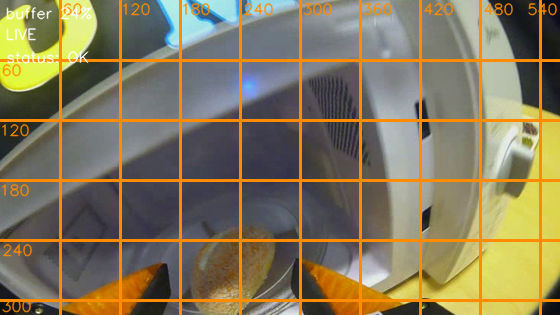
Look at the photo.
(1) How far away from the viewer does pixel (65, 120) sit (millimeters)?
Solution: I'd say 60 mm.
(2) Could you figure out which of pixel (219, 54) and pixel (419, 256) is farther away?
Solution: I'd go with pixel (419, 256).
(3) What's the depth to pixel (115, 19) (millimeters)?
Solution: 348 mm or so.
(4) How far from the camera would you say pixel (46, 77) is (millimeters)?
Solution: Somewhere near 301 mm.
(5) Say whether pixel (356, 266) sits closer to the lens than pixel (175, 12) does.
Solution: Yes.
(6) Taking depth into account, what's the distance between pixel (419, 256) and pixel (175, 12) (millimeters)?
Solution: Somewhere around 582 mm.
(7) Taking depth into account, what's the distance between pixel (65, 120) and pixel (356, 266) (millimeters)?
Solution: Estimated: 212 mm.
